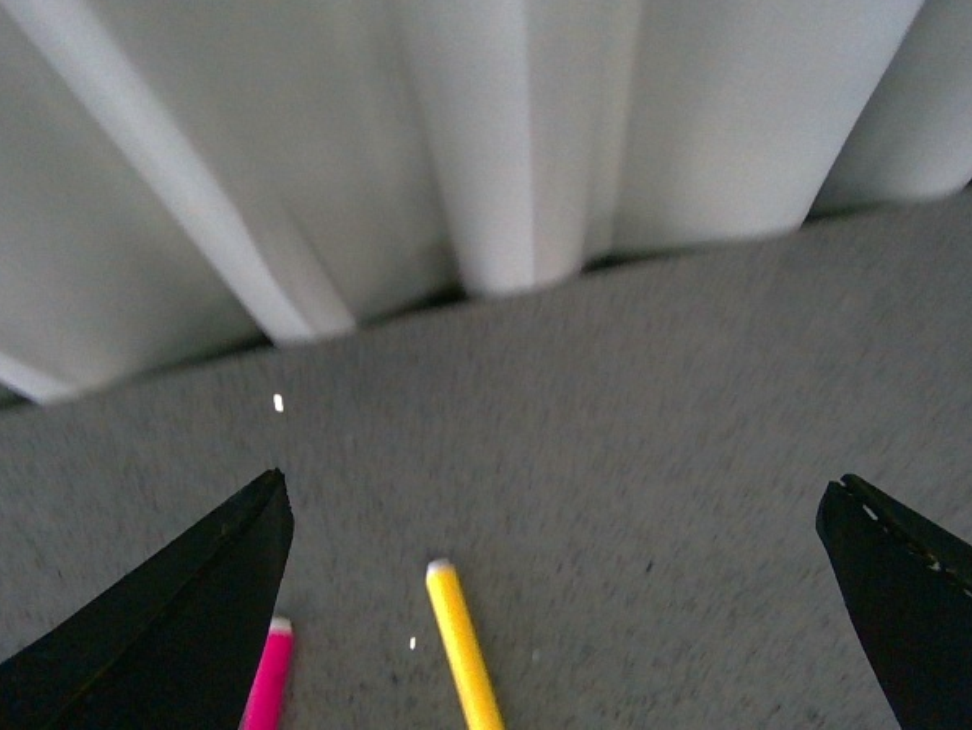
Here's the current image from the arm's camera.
Operator: how far from the pink pen at column 271, row 680 are the gripper tips right now
[centimeters]
Robot: Estimated at 25.5 centimetres.
